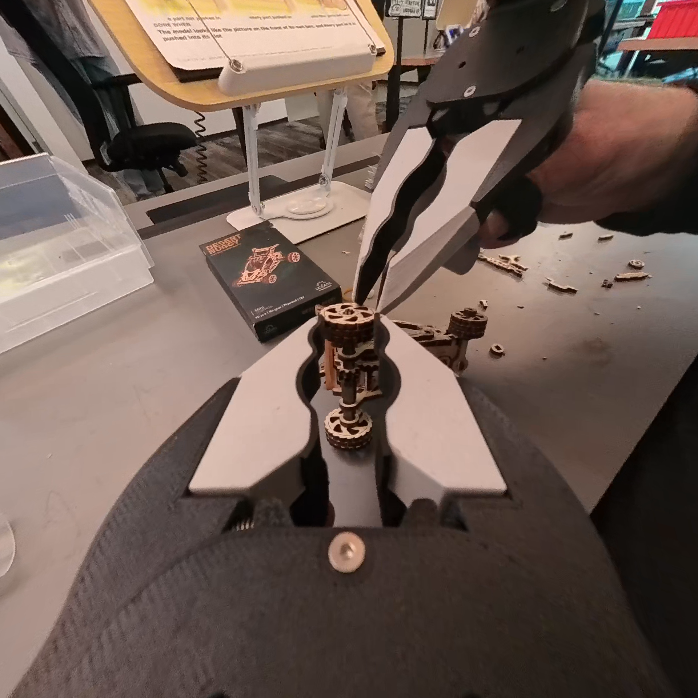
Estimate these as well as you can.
The distance between the lens and the point at (412, 140) is 6 in.
Comparing the point at (697, 273) and the point at (252, 496), the more distant object is the point at (697, 273).
Checking the point at (413, 537) against the point at (685, 269), the one with less depth is the point at (413, 537).
From where the picture was taken, the point at (153, 104) is about 121 in away.
From the look of it, the point at (529, 178) is 7 in from the camera.
